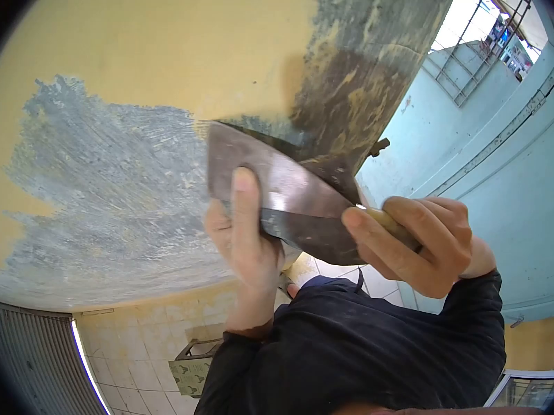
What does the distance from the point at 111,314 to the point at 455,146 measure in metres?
2.804

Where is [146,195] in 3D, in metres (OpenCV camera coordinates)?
(-0.131, -0.012, 0.185)

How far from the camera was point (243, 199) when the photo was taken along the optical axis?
161 millimetres

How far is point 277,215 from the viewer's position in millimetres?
180

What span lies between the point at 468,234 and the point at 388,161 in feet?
5.159

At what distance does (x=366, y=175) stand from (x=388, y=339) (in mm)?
1801

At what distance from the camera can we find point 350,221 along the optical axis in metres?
0.143

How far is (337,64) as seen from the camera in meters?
0.117

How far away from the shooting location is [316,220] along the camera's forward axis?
17.7 cm

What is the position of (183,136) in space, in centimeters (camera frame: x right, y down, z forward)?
(-6.9, -5.2, 13.9)

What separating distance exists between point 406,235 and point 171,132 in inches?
7.37

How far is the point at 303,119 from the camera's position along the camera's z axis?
164mm

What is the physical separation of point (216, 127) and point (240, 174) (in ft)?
0.128

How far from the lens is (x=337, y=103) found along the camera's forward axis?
0.507ft

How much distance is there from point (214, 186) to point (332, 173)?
97mm

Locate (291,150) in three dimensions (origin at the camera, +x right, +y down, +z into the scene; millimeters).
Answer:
(14, -56, 204)

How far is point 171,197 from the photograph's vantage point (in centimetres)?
20.6

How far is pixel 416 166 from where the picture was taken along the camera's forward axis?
1190 millimetres
